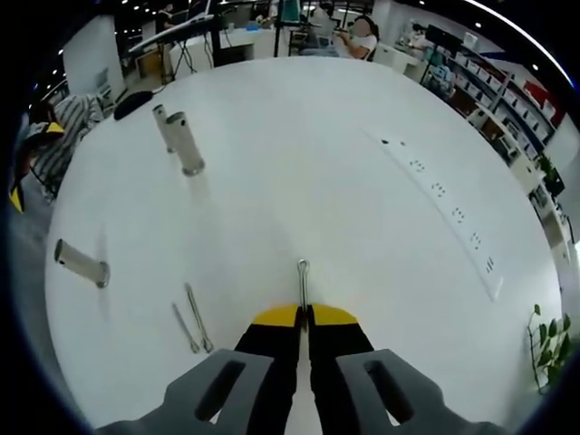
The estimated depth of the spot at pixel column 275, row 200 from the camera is 6.6 inches.
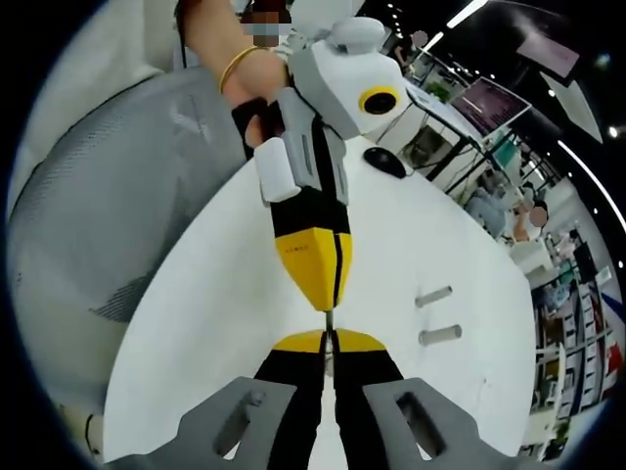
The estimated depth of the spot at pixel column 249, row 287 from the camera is 8.2 inches.
